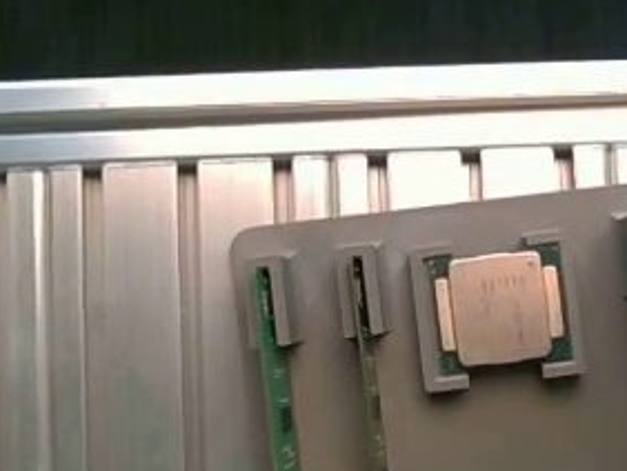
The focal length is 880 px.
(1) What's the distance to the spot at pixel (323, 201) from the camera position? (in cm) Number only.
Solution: 37.8
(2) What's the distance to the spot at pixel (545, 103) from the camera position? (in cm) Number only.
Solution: 37.0
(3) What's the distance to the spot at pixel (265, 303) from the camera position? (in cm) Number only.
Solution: 34.6
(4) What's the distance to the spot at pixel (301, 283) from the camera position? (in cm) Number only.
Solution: 36.7
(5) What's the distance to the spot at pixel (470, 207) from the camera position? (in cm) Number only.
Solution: 36.2
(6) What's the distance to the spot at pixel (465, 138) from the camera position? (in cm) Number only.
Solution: 37.2
